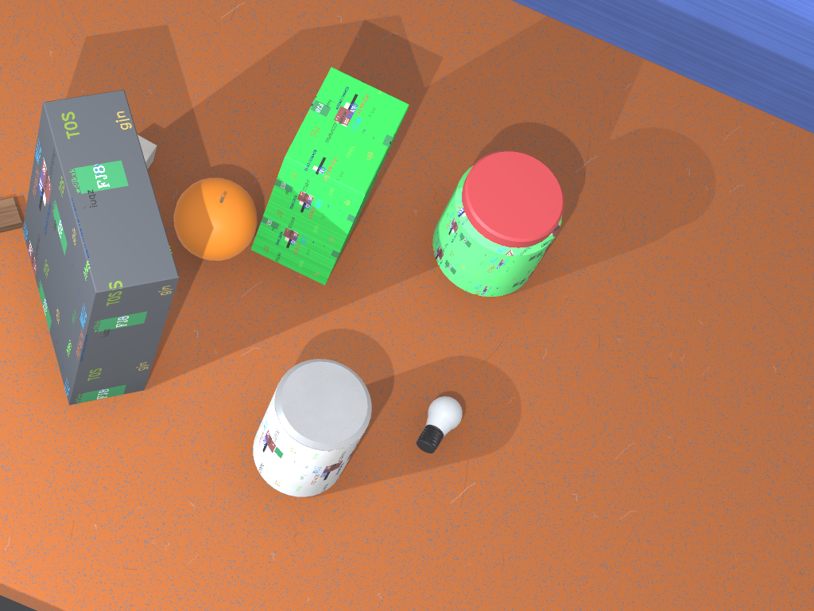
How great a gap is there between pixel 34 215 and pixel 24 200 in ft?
0.265

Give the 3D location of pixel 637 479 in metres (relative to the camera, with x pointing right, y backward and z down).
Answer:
(0.188, -1.844, 0.142)

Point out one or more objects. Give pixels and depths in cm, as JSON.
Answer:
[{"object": "jar", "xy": [498, 223], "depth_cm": 179.5}, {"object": "can", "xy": [312, 427], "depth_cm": 167.9}]

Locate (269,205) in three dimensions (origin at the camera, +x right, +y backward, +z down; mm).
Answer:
(-108, -1781, -79)

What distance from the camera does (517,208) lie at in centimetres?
180.5

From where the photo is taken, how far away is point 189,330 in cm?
181.1

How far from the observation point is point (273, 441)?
1.708 m

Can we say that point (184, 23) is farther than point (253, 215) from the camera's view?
Yes

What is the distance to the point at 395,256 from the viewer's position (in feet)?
6.171

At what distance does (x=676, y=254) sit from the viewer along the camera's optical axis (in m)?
1.943

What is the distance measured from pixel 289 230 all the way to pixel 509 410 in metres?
0.234

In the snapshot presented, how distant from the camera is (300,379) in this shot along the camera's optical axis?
1.693 meters

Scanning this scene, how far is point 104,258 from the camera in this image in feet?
5.214

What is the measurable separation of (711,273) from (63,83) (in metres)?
0.573

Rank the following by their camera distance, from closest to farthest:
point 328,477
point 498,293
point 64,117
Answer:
point 64,117
point 328,477
point 498,293

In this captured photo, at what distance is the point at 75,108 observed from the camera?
64.34 inches

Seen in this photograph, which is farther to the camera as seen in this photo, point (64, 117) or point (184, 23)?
point (184, 23)

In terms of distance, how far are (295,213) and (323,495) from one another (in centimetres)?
22.3
